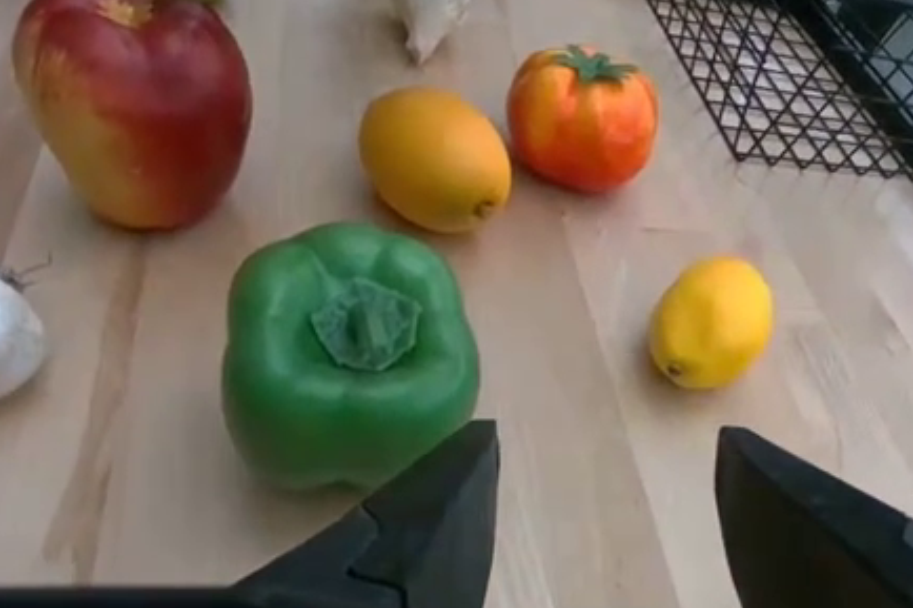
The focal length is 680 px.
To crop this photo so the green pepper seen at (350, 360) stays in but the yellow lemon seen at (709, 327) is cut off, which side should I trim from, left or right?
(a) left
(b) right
b
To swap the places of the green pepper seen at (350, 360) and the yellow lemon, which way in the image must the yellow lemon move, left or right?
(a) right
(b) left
b
